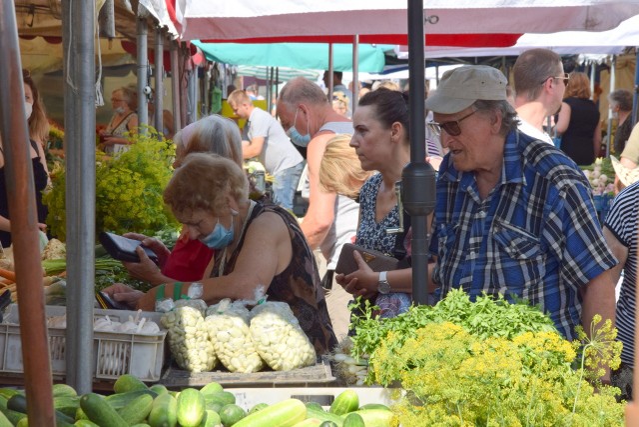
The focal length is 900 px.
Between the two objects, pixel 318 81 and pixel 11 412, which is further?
pixel 318 81

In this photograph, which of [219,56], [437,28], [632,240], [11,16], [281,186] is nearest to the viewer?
[11,16]

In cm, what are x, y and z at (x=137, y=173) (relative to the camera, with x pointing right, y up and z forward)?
(-104, 23, 514)

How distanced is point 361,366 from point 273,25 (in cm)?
487

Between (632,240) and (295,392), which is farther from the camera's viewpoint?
(632,240)

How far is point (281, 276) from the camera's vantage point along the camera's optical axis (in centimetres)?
379

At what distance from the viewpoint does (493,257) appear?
10.0ft

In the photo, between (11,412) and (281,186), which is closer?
(11,412)

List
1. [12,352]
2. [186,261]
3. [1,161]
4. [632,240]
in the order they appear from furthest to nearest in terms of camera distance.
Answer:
[1,161]
[186,261]
[632,240]
[12,352]

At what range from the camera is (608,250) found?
2908mm

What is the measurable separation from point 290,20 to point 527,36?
16.1 feet

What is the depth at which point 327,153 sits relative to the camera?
542 centimetres

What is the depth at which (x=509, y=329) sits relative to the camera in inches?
96.2

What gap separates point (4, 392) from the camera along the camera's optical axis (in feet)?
8.52

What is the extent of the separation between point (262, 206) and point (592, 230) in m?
1.43

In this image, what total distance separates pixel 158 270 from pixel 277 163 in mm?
8068

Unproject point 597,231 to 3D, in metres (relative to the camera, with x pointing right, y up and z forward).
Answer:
(0.90, -0.06, 2.93)

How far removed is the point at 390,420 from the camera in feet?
7.72

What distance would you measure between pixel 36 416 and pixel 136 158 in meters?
3.92

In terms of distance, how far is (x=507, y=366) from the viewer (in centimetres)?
202

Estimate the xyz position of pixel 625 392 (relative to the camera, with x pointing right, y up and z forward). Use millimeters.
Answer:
(1151, -672, 3391)

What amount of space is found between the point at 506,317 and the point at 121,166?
10.5 ft

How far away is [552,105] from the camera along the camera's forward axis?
17.5 ft
